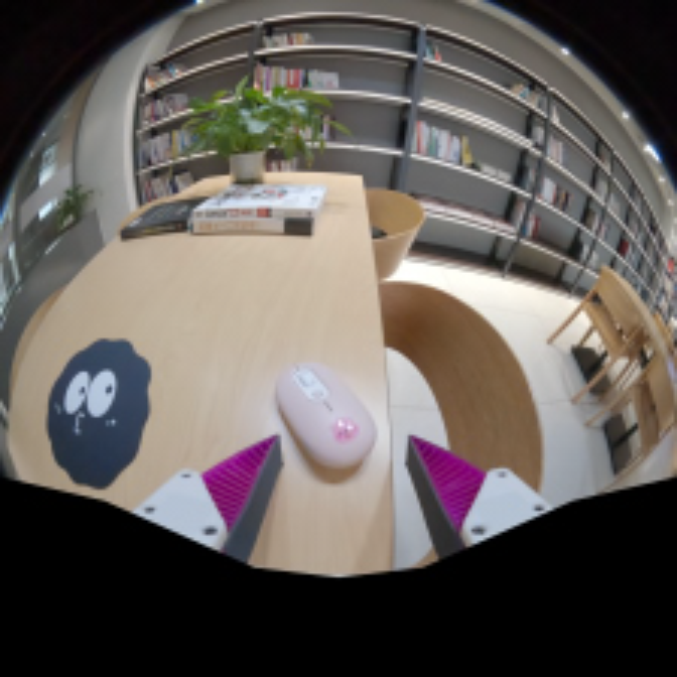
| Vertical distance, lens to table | 21.2 centimetres |
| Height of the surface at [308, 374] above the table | 2.8 centimetres |
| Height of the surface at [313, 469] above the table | 0.0 centimetres |
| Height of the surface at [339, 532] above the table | 0.0 centimetres |
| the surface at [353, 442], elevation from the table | 3.4 centimetres |
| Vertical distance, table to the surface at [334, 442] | 3.5 centimetres |
